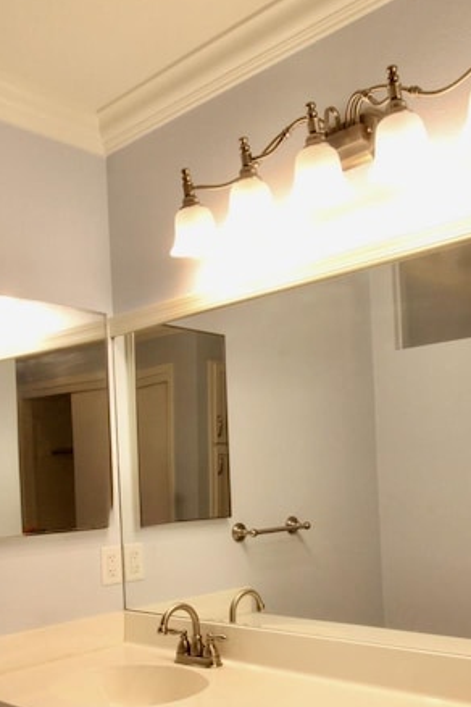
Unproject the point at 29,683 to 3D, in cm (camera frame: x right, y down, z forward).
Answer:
(-51, 82, 166)

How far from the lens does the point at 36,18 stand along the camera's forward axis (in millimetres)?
1856

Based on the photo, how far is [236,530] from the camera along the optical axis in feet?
6.09

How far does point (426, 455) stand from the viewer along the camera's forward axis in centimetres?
146

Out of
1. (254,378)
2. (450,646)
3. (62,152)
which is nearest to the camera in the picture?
(450,646)

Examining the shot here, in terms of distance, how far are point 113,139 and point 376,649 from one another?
1685 mm

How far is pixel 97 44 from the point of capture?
6.43 ft

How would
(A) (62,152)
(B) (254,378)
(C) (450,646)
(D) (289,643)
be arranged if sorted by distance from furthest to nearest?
(A) (62,152), (B) (254,378), (D) (289,643), (C) (450,646)

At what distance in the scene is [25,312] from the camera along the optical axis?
2.04 metres

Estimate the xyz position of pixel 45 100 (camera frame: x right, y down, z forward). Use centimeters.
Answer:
(-53, -69, 218)

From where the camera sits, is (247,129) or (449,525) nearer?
(449,525)

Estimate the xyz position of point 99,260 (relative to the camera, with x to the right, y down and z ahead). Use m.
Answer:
(-0.41, -0.27, 2.28)

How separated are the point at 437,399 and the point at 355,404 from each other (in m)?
0.22

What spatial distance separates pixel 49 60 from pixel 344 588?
155 centimetres

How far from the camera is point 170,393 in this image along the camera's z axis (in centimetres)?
210

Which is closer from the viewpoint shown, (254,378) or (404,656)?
(404,656)

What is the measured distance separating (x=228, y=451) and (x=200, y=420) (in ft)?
0.45

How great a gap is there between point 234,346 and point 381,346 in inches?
19.5

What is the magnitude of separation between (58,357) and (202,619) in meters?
0.86

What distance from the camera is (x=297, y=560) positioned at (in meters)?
1.71

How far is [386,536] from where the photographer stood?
1524 mm

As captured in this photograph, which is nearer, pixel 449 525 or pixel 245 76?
pixel 449 525

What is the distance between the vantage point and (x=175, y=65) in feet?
6.70
